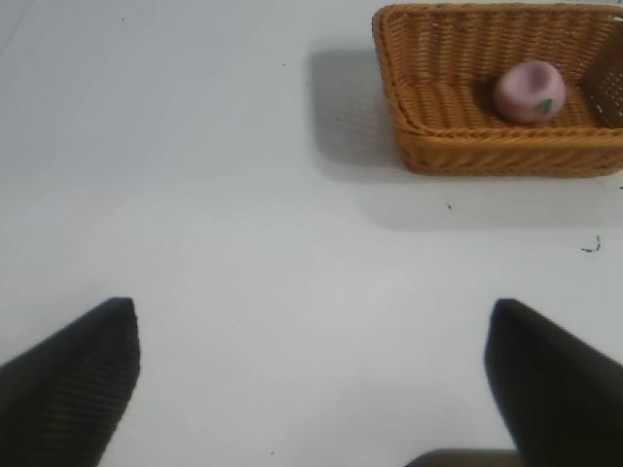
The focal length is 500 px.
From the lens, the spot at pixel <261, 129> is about 46 centimeters away.
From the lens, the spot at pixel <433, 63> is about 49 centimeters away.
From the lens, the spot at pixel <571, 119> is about 48 centimeters away.
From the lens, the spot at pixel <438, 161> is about 41 centimeters away.
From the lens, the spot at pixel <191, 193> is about 41 centimeters away.
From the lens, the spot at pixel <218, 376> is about 33 centimeters away.
